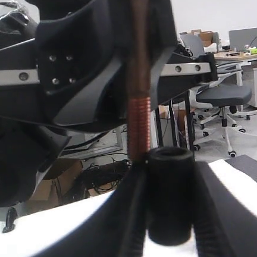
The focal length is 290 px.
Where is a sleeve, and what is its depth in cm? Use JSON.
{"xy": [169, 193], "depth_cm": 10.4}
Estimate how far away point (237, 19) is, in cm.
491.2
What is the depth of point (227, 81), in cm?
350.6
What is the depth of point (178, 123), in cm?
271.6
